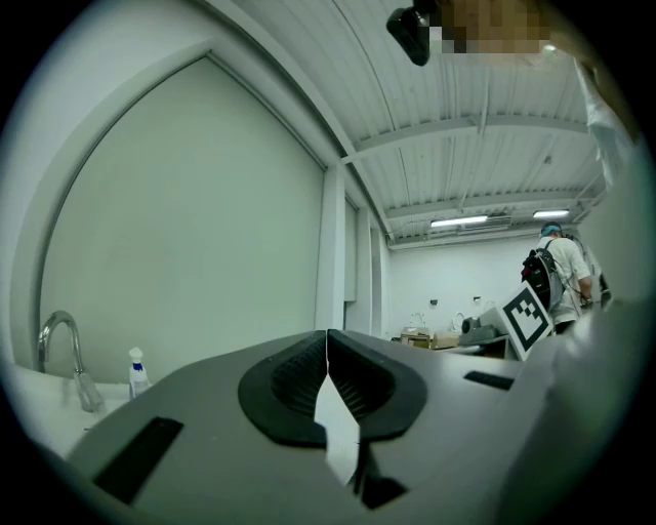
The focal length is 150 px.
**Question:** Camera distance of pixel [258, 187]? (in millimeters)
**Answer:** about 822 mm

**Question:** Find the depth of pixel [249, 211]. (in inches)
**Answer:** about 30.0 in

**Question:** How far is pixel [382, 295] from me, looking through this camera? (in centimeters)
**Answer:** about 263.9 cm

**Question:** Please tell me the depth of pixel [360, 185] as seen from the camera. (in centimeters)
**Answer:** about 207.0 cm

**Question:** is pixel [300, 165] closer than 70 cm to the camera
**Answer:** nope

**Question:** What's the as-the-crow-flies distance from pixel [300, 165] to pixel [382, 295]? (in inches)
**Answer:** about 94.0 in

